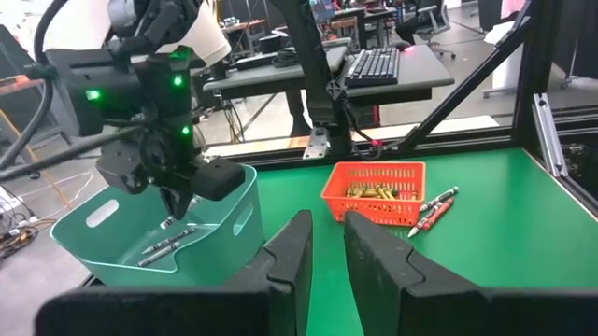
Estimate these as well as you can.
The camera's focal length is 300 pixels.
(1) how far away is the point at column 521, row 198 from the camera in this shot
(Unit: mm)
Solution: 461mm from the camera.
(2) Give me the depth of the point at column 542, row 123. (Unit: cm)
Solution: The camera is 51.7cm from the point at column 542, row 123.
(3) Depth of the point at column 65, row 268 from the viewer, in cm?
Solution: About 196.8cm from the camera.
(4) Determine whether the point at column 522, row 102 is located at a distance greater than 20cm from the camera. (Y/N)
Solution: Y
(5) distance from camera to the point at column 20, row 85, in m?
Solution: I'd say 3.305m.
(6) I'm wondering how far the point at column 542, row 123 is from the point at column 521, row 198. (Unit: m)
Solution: Around 0.157m, point to point.
